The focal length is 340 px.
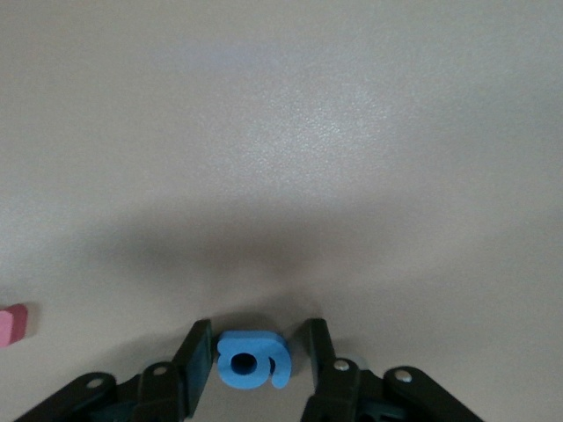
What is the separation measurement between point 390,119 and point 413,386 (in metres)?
0.104

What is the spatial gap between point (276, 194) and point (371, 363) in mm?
89

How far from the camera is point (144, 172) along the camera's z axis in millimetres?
147

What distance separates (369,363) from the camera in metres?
0.156

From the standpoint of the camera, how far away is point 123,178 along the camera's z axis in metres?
0.147

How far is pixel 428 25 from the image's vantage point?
145 millimetres

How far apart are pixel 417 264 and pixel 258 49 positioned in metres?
0.117

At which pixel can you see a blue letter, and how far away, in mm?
(250,360), 154 mm

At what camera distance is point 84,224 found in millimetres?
148

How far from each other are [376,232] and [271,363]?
75 millimetres

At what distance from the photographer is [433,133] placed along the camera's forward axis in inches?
5.86

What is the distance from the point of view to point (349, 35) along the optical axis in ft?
0.475

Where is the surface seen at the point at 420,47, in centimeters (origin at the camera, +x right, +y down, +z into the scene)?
(5.9, -7.1, 14.6)

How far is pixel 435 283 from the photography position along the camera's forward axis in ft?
0.505

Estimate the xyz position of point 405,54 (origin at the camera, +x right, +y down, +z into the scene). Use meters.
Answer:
(0.053, -0.068, 0.146)
